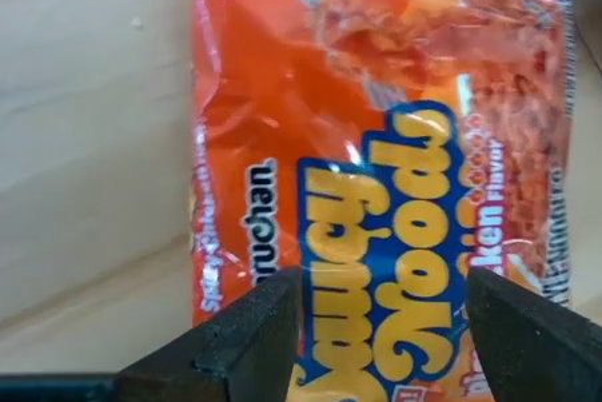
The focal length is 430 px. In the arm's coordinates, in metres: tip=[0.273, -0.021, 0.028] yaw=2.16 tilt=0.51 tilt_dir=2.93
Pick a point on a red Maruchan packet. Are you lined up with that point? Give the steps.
Red Maruchan packet: at (385, 91)
Where the gripper would land: (373, 280)
Offset right in the picture: about 0.000 m
Offset up in the picture: about 0.049 m
Picture right, in the arm's axes = (cos(yaw), sin(yaw)) = (cos(2.16), sin(2.16)) = (-0.556, 0.831)
Picture up, in the arm's axes = (-sin(yaw), cos(yaw)) = (-0.831, -0.556)
Move = offset right * picture right + offset up * picture up = 0.000 * (-0.556, 0.831) + 0.049 * (-0.831, -0.556) = (-0.041, -0.027) m
Target = tip + move = (0.273, -0.021) + (-0.041, -0.027) = (0.232, -0.048) m
Length of the move = sqrt((-0.041)^2 + (-0.027)^2) = 0.049 m
Lined up (within 0.02 m)? 0.049 >= 0.02, so no
